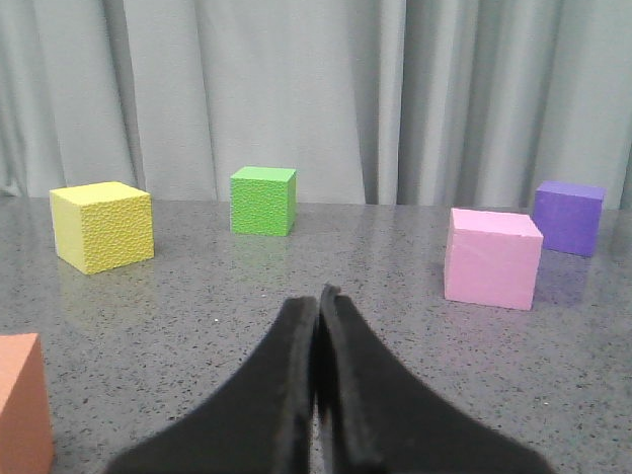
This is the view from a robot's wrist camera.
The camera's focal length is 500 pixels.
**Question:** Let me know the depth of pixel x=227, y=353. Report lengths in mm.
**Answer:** I'd say 310 millimetres.

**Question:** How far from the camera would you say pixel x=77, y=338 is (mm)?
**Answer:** Maybe 320 millimetres.

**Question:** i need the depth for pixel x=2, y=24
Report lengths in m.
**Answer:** Close to 0.561 metres.

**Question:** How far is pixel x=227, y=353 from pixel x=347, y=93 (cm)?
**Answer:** 40.6 centimetres

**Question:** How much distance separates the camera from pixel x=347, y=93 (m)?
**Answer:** Close to 0.615 metres.

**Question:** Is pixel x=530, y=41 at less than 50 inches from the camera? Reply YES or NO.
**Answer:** YES

